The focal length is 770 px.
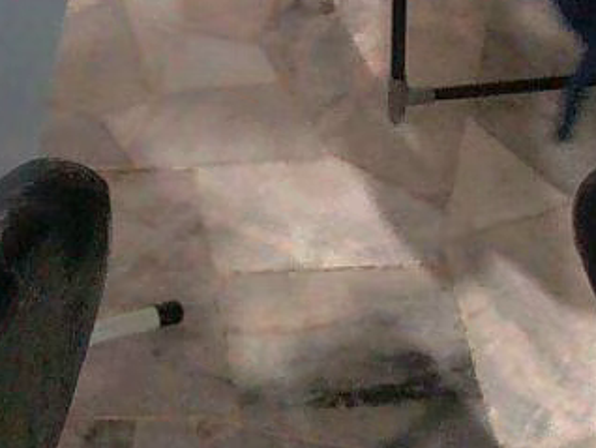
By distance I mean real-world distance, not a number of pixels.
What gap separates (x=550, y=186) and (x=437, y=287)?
197 millimetres

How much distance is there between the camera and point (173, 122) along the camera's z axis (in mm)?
922

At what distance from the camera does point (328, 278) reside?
2.756 ft

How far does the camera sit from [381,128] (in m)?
0.931

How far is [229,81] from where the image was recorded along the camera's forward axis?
0.955 meters

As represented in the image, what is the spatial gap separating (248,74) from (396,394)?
0.436 m

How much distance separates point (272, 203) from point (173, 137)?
14.9cm

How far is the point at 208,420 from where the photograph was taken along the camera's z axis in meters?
0.767

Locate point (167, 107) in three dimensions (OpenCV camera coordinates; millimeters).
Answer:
(-161, -144, 932)

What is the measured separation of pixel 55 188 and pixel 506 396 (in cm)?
76.3

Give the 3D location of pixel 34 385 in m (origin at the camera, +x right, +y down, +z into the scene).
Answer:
(-0.026, 0.016, 0.076)

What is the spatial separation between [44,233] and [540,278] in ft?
2.711

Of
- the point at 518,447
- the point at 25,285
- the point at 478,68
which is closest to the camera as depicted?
the point at 25,285

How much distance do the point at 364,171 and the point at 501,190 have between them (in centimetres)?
16.3

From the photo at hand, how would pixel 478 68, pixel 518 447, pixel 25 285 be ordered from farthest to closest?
pixel 478 68, pixel 518 447, pixel 25 285

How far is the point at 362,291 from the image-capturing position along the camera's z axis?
2.733ft

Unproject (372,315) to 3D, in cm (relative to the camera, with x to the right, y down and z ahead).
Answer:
(7.9, 9.7, 82.1)

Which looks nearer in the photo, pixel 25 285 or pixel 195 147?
pixel 25 285

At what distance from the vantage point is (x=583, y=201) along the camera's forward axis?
0.101 metres

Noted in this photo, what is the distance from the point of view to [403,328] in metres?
0.816

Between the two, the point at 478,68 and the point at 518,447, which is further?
the point at 478,68

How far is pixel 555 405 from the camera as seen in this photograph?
30.93 inches
